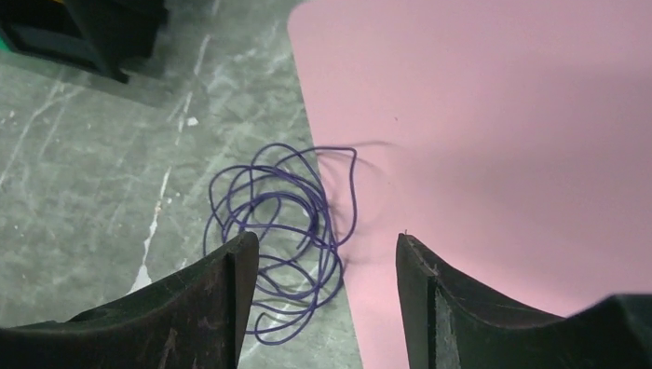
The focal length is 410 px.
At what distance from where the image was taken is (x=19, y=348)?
0.044 meters

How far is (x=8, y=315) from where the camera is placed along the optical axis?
36.3cm

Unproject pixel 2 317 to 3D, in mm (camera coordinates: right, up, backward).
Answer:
(-289, -119, -366)

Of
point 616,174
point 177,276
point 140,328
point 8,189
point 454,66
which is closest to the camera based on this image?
point 140,328

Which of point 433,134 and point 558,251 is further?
point 433,134

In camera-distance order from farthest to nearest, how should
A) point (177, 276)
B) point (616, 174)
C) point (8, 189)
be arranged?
point (8, 189), point (616, 174), point (177, 276)

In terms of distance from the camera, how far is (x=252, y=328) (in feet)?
0.877

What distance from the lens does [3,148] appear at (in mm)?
379

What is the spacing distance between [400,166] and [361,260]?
0.060m

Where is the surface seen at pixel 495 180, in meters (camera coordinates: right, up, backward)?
(0.091, 0.002, -0.214)

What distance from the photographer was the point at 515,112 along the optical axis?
0.212 m

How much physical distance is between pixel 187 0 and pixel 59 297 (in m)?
0.262

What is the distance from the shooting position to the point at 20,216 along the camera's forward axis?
364 mm

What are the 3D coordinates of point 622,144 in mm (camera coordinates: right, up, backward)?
(147, 20, -193)

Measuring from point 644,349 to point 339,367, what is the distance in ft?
0.768

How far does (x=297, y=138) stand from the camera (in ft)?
0.864

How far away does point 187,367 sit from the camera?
0.274 feet

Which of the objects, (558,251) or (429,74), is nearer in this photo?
(558,251)

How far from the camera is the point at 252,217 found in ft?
0.894

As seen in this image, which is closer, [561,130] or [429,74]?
[561,130]

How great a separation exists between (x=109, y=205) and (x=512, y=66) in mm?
303

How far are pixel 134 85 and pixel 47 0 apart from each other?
0.330ft

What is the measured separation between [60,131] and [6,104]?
0.079 metres
